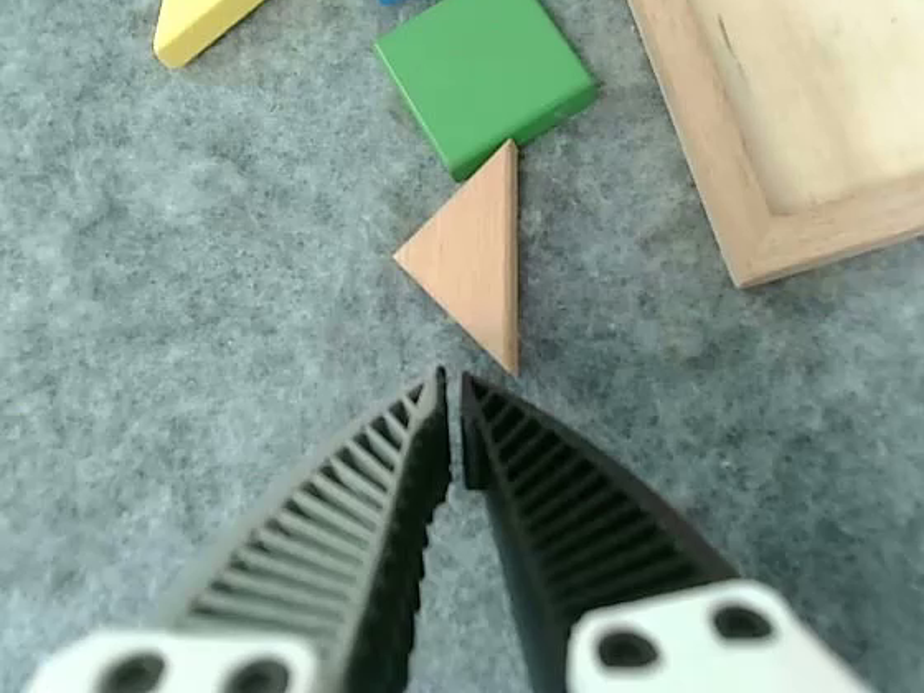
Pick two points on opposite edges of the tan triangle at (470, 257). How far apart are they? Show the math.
Real size ≈ 2.5 cm
Edges: (395, 257), (517, 257)
Size in the image = 517 - 395 = 122 px
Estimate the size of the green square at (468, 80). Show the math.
Real size ≈ 3.5 cm
Edges: (414, 114), (555, 28)
Size in the image = sqrt((555 - 414)^2 + (114 - 28)^2) = 165 px
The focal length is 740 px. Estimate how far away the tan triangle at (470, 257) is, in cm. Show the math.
Distance from the camera = focal length * real size / size in the image = 740 * 2.5 / 122 = 15.2 cm
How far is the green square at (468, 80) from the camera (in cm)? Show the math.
Distance from the camera = focal length * real size / size in the image = 740 * 3.5 / 165 = 15.7 cm
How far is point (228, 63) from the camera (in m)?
0.174
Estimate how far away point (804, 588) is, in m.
0.136
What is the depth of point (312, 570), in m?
0.086
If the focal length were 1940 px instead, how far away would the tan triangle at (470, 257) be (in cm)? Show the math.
Distance from the camera = focal length * real size / size in the image = 1940 * 2.5 / 122 = 39.8 cm
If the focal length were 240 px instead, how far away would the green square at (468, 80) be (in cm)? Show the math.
Distance from the camera = focal length * real size / size in the image = 240 * 3.5 / 165 = 5.1 cm
